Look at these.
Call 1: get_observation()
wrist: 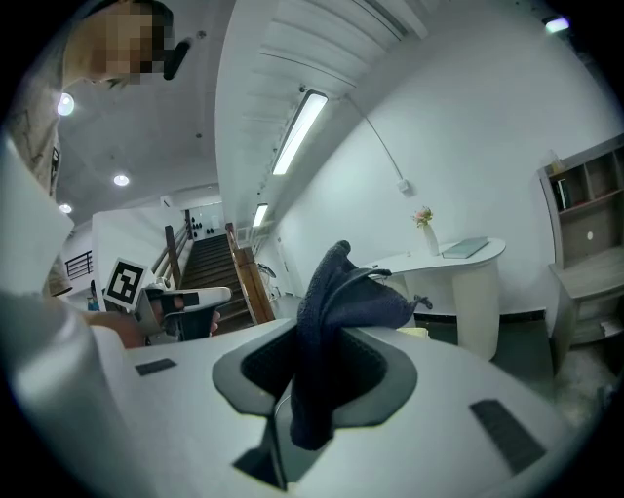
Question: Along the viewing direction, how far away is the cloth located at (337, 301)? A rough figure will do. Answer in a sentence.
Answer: Relative to the camera, the cloth located at (337, 301) sits at a depth of 10 cm.

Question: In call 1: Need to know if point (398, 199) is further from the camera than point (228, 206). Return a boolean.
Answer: False

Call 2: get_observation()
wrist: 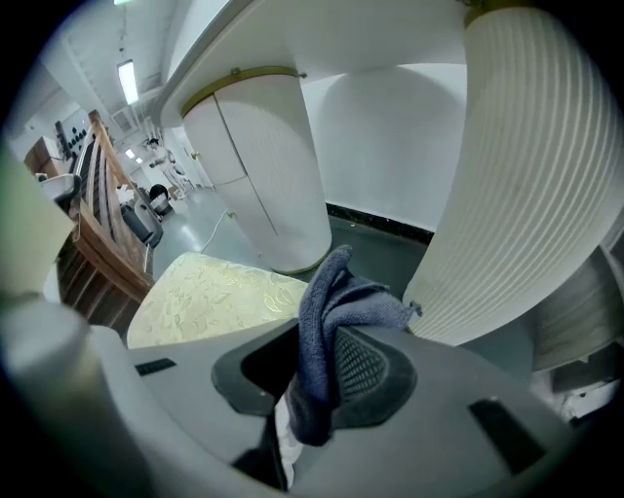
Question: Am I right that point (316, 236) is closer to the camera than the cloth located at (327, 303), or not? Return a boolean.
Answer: False

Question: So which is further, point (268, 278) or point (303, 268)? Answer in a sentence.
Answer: Seen from the camera, of point (268, 278) and point (303, 268) the further one is point (303, 268).

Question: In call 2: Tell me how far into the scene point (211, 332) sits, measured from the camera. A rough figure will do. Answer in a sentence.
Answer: The camera sees point (211, 332) at a depth of 13 cm.

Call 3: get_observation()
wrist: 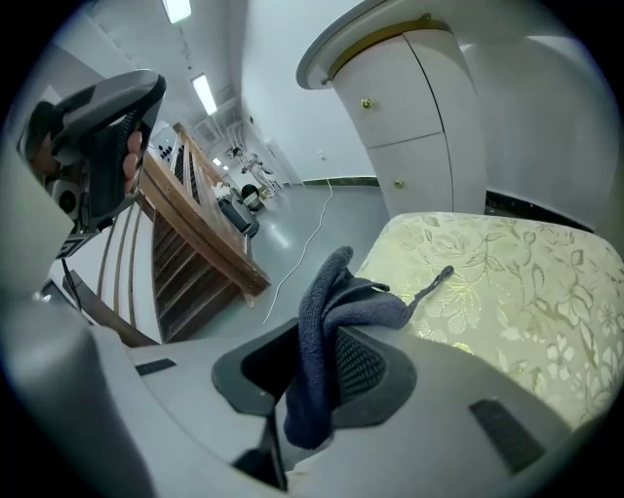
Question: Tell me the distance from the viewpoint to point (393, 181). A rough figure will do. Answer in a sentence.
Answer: The distance from the camera to point (393, 181) is 38 cm.

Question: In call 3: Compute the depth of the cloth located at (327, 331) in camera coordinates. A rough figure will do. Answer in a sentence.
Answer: The cloth located at (327, 331) appears at a camera distance of 9 cm.

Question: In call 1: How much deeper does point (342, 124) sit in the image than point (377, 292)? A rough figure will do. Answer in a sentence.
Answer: Along the optical axis, point (342, 124) is offset behind point (377, 292) by 131 cm.

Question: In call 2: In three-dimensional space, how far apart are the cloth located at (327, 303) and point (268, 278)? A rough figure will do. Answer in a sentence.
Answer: The distance from the cloth located at (327, 303) to point (268, 278) is 10 cm.

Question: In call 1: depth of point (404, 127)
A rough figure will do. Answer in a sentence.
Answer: Measured from the camera, point (404, 127) is 92 cm away.

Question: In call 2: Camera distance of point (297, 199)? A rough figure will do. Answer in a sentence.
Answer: Along the camera's viewing axis, point (297, 199) is 46 cm out.

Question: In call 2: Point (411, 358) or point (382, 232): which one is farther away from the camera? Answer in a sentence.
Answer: Of point (411, 358) and point (382, 232), the camera is farther from point (382, 232).

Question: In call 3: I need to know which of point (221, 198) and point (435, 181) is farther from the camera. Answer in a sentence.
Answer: Measured from the camera, the farther of point (221, 198) and point (435, 181) is point (221, 198).

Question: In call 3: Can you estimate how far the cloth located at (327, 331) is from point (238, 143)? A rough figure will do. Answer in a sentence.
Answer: The real-world distance between point (238, 143) and the cloth located at (327, 331) is approximately 475 cm.

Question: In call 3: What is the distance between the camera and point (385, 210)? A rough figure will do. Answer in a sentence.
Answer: From the lens, point (385, 210) is about 94 cm away.

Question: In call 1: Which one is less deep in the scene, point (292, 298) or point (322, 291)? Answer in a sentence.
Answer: Comparing how far point (292, 298) and point (322, 291) are from the camera, the nearer is point (322, 291).

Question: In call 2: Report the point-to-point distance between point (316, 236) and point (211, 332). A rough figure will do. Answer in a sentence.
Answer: The distance from point (316, 236) to point (211, 332) is 52 cm.

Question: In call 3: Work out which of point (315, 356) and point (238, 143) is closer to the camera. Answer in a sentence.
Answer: Looking at point (315, 356) and point (238, 143), the camera sits closer to point (315, 356).

